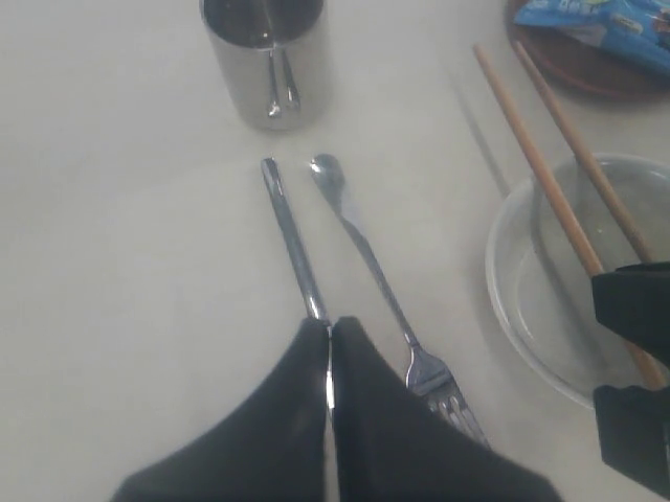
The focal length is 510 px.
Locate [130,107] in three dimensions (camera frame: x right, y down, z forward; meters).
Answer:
(-0.140, -0.083, 0.358)

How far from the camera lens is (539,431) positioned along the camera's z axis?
26.4 cm

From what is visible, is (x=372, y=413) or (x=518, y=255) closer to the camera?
(x=372, y=413)

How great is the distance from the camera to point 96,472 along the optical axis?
26.5cm

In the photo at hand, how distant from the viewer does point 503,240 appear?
0.855 feet

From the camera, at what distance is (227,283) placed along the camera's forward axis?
0.30 meters

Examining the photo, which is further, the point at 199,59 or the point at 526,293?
the point at 199,59

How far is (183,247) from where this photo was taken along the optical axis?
0.31 metres

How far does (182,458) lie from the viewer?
61 millimetres

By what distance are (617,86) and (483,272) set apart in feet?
0.52

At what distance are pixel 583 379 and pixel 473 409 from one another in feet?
0.19

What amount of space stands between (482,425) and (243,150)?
21.8cm

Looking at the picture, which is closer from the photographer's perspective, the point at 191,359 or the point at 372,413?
the point at 372,413

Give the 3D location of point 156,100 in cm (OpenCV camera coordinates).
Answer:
(-12.3, -8.8, 36.0)

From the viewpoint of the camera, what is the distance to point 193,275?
1.005ft

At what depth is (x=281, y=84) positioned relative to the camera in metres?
0.30

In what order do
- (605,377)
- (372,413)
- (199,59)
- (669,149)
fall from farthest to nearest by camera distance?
(199,59)
(669,149)
(605,377)
(372,413)

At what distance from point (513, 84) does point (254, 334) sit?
0.790ft

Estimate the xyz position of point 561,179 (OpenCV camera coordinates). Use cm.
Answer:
(11.7, -2.5, 26.5)

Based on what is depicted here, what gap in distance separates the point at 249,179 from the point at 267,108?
0.154 ft

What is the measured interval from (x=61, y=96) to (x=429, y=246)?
27.4 centimetres

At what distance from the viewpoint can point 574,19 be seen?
336 mm

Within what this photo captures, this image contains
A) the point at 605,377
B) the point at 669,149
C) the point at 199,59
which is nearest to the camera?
the point at 605,377
